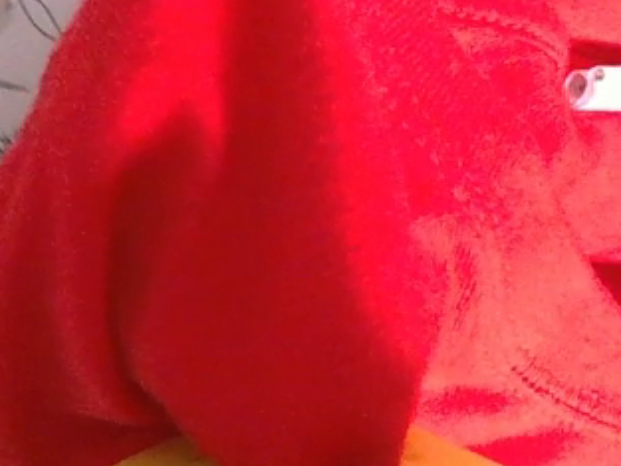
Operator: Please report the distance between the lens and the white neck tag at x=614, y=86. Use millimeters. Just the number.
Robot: 153
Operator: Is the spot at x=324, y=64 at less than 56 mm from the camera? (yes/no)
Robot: no
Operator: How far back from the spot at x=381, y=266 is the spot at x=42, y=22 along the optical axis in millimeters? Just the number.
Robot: 48
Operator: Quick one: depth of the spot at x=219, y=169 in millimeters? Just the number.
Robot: 77
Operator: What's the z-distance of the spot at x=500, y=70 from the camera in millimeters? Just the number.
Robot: 137
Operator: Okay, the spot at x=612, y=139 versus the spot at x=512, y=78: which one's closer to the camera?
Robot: spot at x=512, y=78
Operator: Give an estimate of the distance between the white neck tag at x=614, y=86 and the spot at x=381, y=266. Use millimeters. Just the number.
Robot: 103
